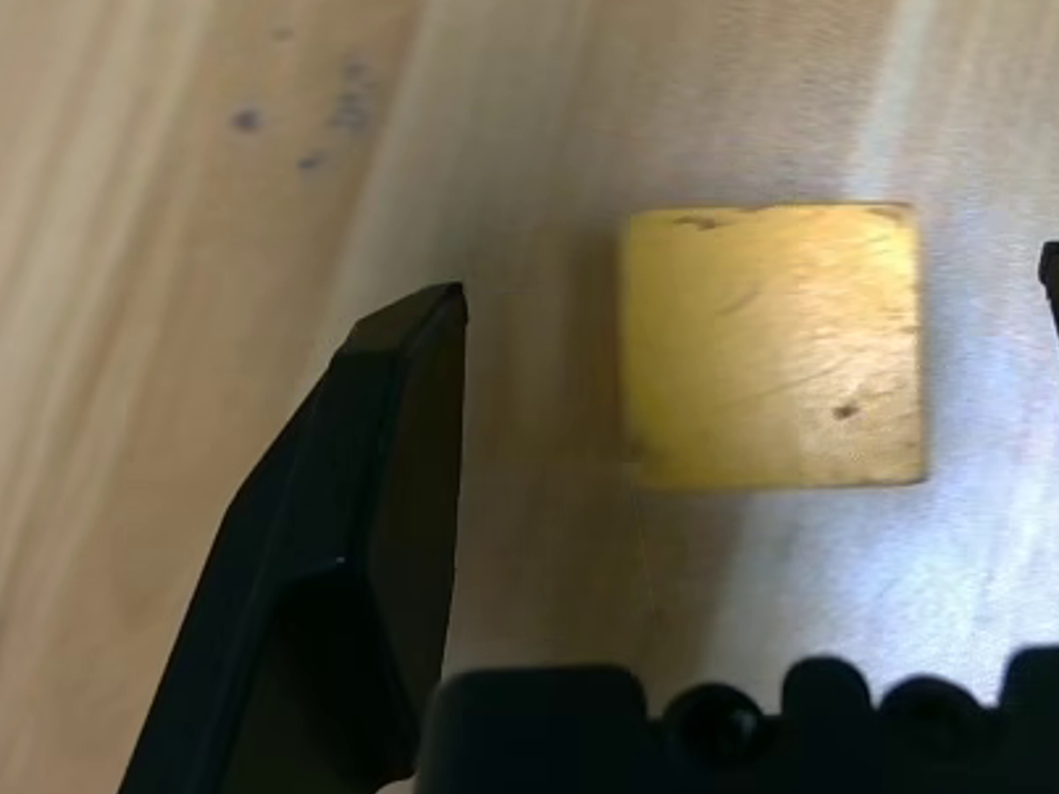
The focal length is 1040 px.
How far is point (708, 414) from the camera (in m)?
0.143
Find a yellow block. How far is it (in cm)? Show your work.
Pixel: (773, 345)
Endpoints: (618, 350), (925, 344)
Size in the image = sqrt((925 - 618)^2 + (350 - 344)^2) = 307 px
Physical size ≈ 4.2 cm
Distance = focal length * physical size / size in the image = 1040 * 4.2 / 307 = 14.2 cm
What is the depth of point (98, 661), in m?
0.182
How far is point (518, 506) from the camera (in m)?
0.181
